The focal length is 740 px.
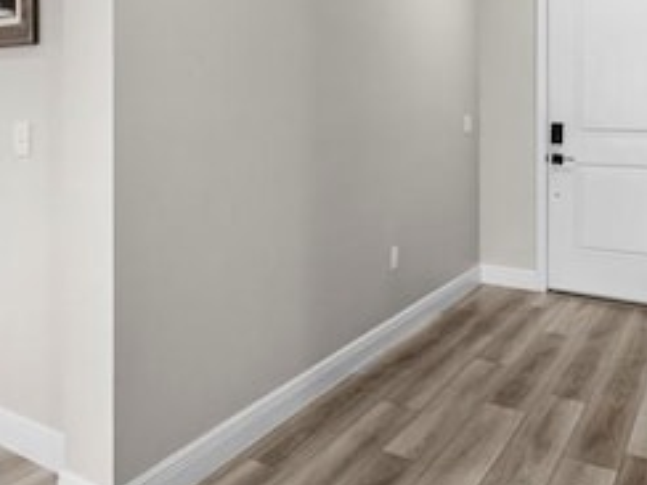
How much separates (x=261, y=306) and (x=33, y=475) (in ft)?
3.18

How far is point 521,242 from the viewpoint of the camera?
17.4 feet

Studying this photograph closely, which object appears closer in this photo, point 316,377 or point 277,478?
point 277,478

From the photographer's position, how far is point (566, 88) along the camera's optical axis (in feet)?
16.3

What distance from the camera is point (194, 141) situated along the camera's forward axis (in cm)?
231

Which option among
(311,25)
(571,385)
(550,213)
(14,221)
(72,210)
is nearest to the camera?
(72,210)

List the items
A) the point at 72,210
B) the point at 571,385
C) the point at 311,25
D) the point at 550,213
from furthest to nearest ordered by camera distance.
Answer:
the point at 550,213 > the point at 571,385 > the point at 311,25 > the point at 72,210

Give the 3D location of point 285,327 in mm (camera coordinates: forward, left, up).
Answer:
(2962, 174, -314)

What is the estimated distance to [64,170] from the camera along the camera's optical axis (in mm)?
2073

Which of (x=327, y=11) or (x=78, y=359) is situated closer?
(x=78, y=359)

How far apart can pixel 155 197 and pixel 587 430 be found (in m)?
1.92

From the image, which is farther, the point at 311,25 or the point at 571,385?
the point at 571,385

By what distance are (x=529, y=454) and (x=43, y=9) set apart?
2.26 meters

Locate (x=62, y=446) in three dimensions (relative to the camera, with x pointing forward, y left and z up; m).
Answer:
(2.44, 0.87, -0.67)

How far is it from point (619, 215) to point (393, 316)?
5.96 ft

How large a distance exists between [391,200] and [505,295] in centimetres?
157

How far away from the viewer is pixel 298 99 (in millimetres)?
2919

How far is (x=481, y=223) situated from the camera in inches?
212

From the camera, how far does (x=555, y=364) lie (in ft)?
12.7

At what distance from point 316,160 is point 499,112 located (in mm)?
2475

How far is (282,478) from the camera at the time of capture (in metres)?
2.57

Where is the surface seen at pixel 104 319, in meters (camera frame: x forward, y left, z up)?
(2.06, 0.63, -0.22)

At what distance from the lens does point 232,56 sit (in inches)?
96.9
